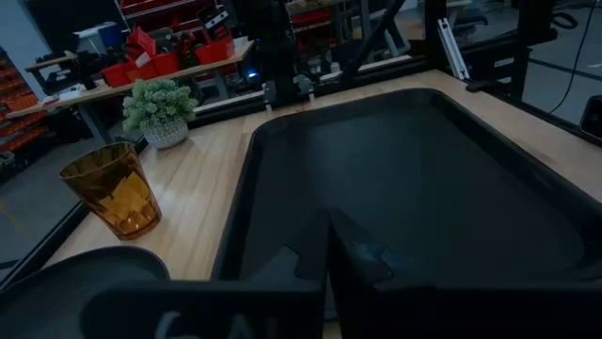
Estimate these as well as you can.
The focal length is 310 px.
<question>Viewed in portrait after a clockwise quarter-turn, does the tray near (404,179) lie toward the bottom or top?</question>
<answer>bottom</answer>
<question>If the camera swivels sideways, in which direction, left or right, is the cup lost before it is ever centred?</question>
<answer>right</answer>
